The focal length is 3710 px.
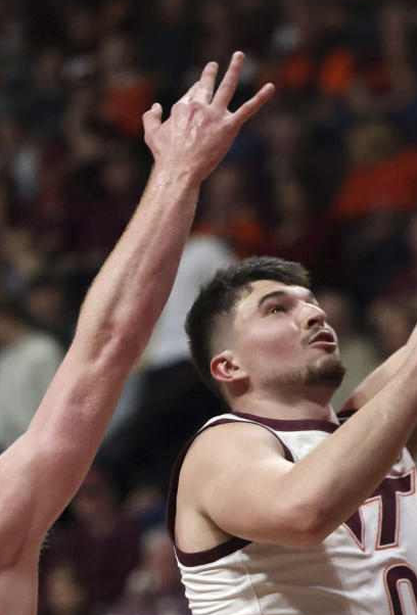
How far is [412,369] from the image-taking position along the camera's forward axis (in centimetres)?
720

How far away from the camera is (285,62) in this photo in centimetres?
2660

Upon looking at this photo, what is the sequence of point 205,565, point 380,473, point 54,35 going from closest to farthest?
point 380,473
point 205,565
point 54,35

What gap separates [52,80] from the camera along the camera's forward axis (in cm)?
2945

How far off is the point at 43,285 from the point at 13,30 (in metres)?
5.66

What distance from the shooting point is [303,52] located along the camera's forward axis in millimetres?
26475

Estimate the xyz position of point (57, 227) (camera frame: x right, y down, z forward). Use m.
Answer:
(-1.09, -0.58, 26.82)

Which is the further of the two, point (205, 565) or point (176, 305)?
point (176, 305)

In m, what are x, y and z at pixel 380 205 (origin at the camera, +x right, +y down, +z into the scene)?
(1.14, -0.67, 24.54)

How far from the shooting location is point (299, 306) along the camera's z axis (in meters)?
8.97

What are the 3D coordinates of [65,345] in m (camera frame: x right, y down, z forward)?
(-0.94, 0.25, 24.55)

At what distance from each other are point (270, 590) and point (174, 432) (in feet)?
52.5

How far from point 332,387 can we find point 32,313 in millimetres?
16888

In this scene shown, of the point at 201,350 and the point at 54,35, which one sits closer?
the point at 201,350

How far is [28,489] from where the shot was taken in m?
7.20

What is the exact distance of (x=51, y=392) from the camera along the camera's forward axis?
739cm

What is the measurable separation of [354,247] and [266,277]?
14903 millimetres

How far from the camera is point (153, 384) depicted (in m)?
24.3

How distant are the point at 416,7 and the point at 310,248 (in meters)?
2.72

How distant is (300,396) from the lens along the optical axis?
885 centimetres

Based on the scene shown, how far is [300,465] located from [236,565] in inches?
38.4

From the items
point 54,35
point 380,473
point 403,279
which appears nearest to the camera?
point 380,473

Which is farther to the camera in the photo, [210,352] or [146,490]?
[146,490]
